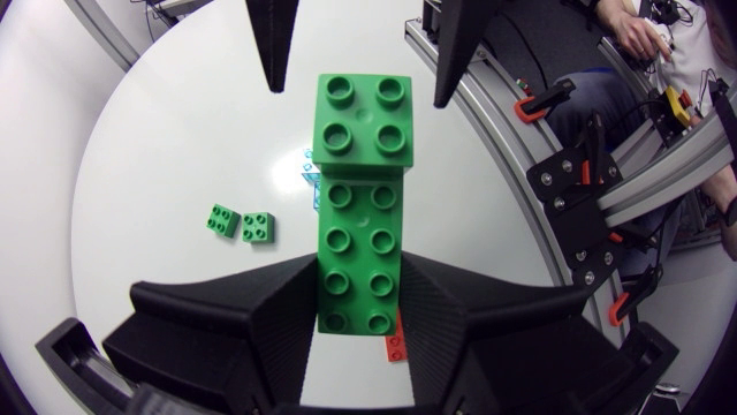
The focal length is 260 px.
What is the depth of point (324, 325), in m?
0.087
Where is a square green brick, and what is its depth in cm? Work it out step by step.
Position in the image: (364, 121)
Edges: (314, 123), (411, 126)
Apparent size = √((411 − 314)² + (126 − 123)²) = 97 px
True size ≈ 3.3 cm
Distance from the camera = focal length × true size ÷ apparent size = 260 × 3.3 ÷ 97 = 8.8 cm
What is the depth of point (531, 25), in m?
1.300
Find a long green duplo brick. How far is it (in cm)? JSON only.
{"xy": [358, 259], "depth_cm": 9.0}
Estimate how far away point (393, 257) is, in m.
0.090
